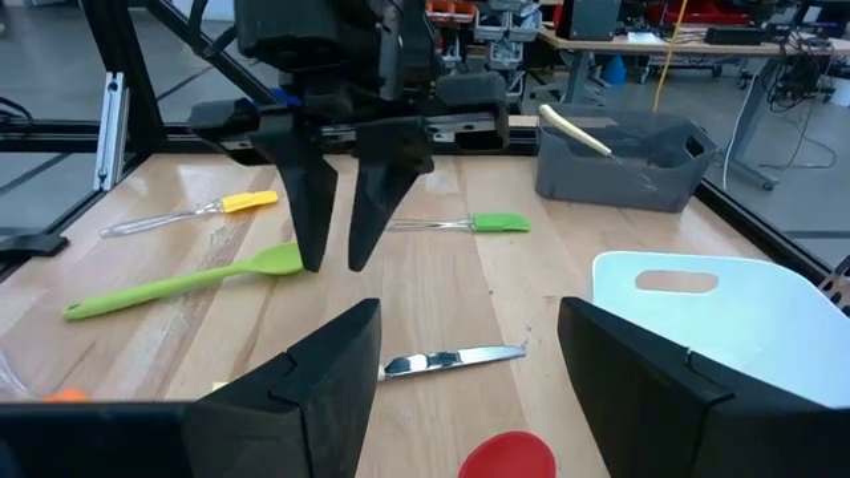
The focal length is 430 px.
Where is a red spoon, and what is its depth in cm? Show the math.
Position in the image: (514, 456)
Opposite edges: (470, 454), (551, 454)
Size in pixels = 551 - 470 = 81 px
True size ≈ 4.6 cm
Depth = focal length * true size / size in pixels = 430 * 4.6 / 81 = 24.4 cm
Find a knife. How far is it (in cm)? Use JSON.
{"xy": [423, 363], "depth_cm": 30.9}
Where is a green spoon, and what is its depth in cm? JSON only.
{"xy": [275, 260], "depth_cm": 38.5}
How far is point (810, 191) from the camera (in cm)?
257.4
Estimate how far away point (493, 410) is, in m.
0.280
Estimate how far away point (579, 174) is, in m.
0.493
